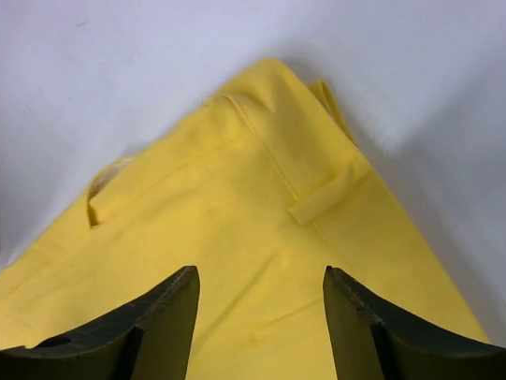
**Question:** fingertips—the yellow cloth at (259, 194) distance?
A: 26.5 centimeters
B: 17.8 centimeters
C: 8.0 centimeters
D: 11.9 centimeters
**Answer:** C: 8.0 centimeters

